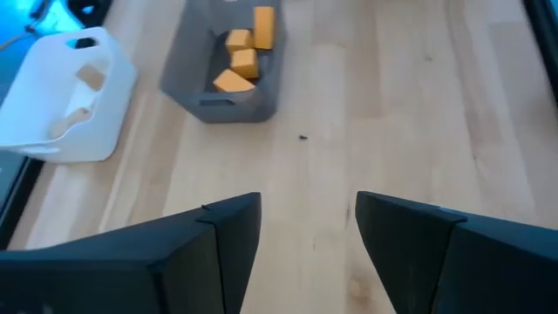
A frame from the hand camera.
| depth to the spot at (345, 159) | 34.7 cm |
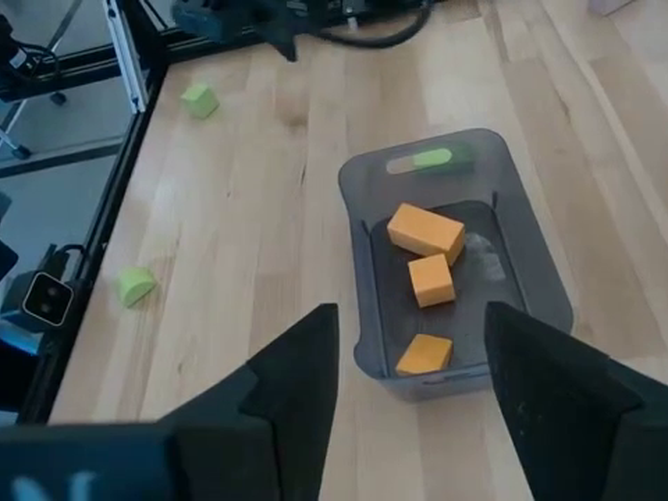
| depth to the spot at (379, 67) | 58.1 cm |
